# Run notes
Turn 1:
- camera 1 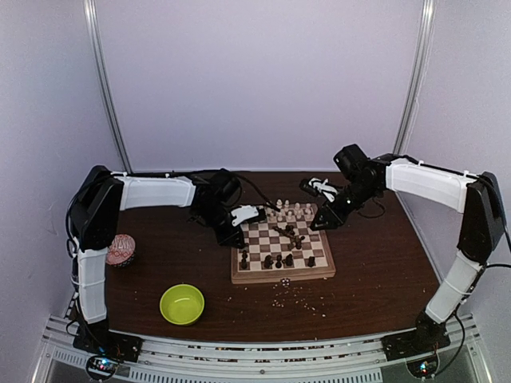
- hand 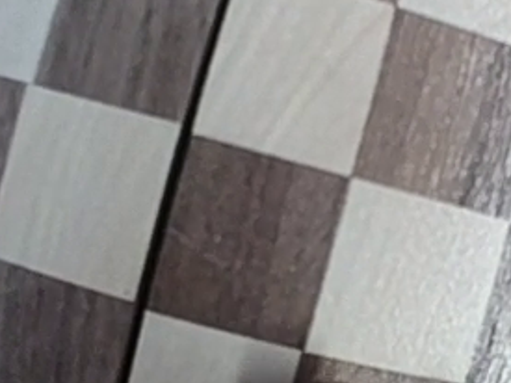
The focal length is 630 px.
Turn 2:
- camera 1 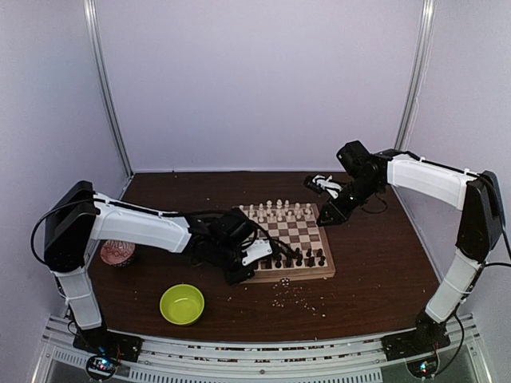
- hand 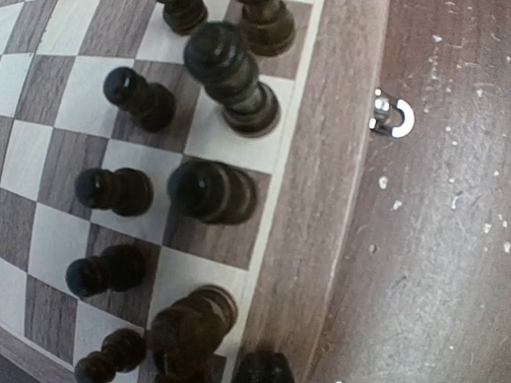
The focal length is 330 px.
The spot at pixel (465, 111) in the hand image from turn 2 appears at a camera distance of 11.3cm.
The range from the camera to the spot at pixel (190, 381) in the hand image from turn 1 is 10.4cm.
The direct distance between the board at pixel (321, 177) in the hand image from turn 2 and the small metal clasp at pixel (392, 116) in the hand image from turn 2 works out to 4.6cm.
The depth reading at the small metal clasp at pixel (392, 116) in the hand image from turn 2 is 11.9cm.
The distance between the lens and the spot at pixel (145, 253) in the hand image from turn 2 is 10.5cm.
